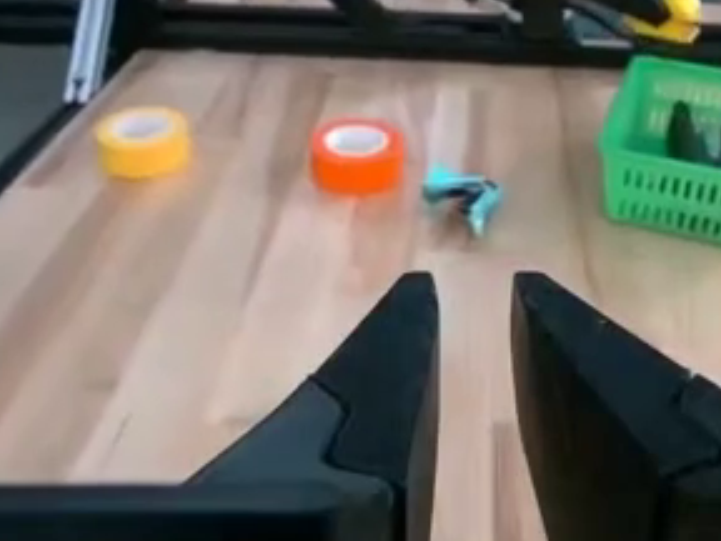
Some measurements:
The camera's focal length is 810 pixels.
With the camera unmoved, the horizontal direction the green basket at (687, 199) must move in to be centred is left.
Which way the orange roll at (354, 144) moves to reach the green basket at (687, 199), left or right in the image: right.
